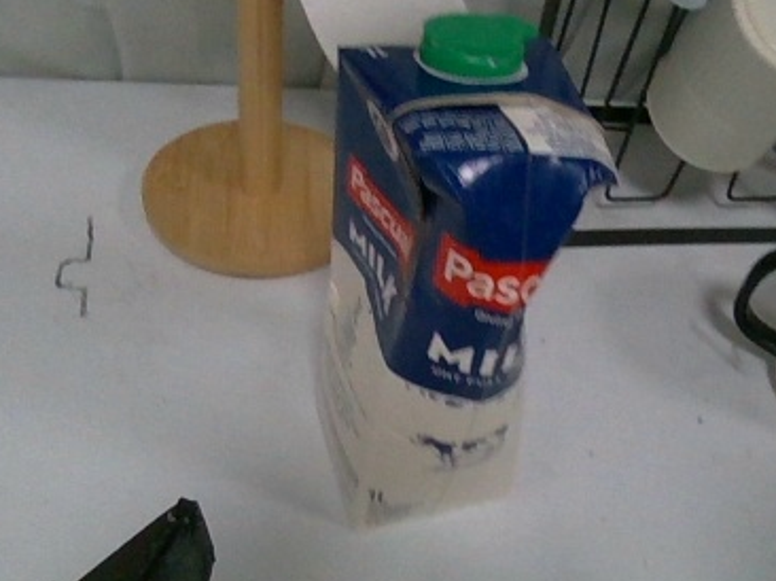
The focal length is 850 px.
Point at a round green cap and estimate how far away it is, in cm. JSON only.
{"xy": [475, 47], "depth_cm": 23.3}
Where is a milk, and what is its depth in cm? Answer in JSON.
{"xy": [467, 174], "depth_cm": 20.9}
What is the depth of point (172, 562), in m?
0.09
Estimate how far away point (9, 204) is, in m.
0.45
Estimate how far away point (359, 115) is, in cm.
25.5
